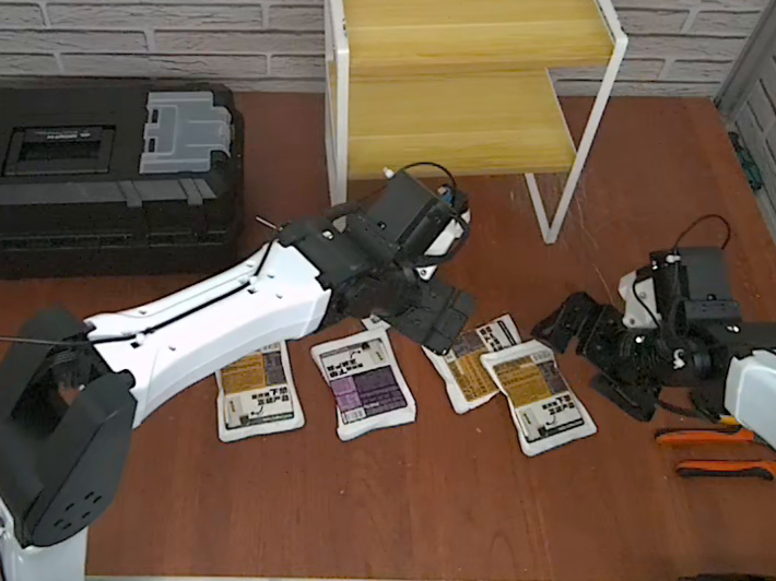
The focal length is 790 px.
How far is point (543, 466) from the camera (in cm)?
87.7
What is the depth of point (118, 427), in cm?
45.5
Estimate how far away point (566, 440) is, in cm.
89.5
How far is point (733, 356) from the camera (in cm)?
61.5
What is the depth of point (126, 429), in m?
0.462
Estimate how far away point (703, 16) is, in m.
1.151
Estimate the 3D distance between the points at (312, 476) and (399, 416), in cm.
12.0
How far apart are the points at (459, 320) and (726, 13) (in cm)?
70.0
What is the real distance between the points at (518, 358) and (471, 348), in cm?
5.6
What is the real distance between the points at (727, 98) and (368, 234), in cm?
84.4
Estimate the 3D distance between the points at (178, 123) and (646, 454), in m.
0.661
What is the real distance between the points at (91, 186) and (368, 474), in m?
0.450
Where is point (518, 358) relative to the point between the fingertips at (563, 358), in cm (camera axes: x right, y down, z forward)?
-3.8, 1.1, 4.8
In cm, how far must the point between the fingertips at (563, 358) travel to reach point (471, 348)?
11.2
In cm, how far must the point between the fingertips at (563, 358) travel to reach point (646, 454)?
14.4
